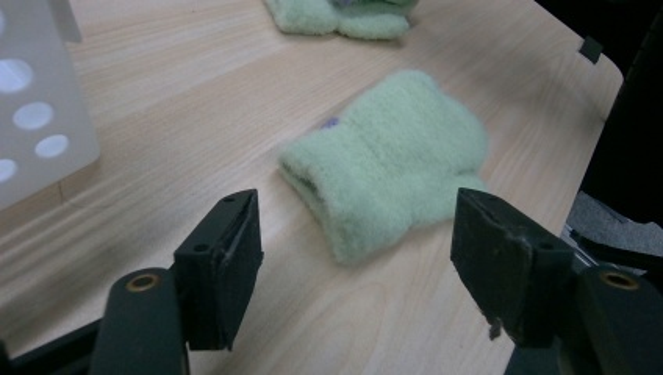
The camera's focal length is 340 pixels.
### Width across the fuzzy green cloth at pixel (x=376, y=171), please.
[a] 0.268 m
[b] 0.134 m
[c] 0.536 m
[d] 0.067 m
d

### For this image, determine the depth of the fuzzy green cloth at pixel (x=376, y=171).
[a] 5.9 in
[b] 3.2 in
a

